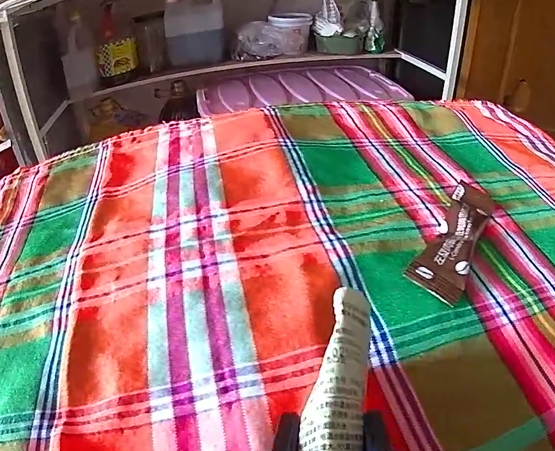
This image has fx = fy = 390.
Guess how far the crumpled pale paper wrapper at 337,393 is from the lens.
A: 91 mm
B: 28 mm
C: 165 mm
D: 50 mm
A
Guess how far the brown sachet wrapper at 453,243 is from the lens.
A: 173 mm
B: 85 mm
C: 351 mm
A
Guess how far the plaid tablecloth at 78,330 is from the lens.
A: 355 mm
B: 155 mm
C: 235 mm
B
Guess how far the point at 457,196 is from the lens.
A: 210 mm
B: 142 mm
A
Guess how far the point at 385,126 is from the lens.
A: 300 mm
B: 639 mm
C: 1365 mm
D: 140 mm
A
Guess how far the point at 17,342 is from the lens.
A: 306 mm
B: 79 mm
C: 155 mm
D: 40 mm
C
